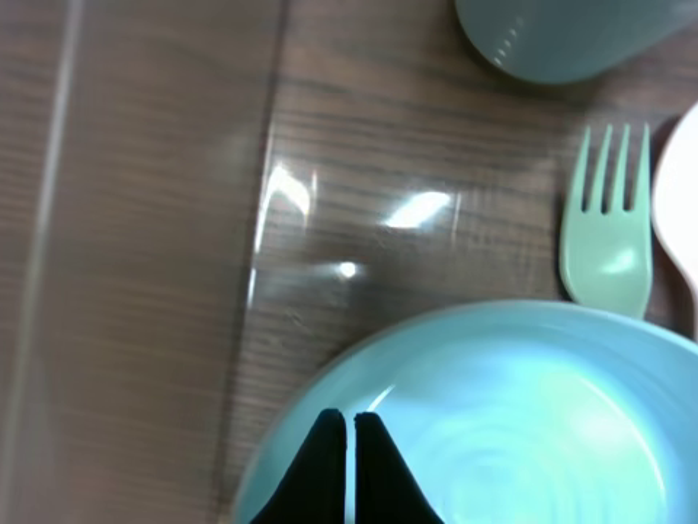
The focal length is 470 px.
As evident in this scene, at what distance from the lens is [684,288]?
0.446 feet

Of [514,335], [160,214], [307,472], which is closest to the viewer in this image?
[307,472]

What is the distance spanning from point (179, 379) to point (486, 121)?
0.124 meters

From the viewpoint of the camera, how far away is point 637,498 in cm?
12.7

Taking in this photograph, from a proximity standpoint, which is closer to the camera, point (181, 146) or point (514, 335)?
point (514, 335)

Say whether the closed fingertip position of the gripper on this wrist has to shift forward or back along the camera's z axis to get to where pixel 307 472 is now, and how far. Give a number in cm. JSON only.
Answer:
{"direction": "back", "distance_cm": 2.8}

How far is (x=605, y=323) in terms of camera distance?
12.6 centimetres

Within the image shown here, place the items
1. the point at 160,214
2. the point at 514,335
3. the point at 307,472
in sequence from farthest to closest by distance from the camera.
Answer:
the point at 160,214
the point at 514,335
the point at 307,472

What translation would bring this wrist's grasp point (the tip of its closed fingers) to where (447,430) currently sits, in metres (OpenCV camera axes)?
(0.028, 0.014, 0.039)

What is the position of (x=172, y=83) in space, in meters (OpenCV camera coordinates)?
(-0.056, -0.057, 0.151)

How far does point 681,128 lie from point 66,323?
7.60 inches

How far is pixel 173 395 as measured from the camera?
5.81 inches

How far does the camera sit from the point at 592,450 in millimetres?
129

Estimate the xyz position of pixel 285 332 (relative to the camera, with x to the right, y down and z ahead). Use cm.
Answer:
(-2.0, 2.2, 14.6)

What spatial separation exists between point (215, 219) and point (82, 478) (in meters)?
0.092

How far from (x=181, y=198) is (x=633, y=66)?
0.479ft

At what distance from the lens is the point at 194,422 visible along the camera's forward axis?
14.7 centimetres

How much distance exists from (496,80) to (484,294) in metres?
0.066

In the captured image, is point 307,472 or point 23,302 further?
point 23,302

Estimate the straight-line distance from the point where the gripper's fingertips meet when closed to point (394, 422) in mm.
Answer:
43

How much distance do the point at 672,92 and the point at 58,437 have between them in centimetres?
21.9

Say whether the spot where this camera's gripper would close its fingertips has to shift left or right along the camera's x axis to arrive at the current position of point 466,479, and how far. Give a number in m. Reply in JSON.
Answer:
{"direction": "right", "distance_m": 0.033}

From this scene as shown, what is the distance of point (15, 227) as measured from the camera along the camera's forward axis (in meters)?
0.152

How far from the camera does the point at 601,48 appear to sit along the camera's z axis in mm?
112

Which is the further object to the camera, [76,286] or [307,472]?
[76,286]

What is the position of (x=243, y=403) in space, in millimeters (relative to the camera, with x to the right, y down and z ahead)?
(-33, 44, 146)

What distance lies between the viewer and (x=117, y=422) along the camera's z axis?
0.148 meters
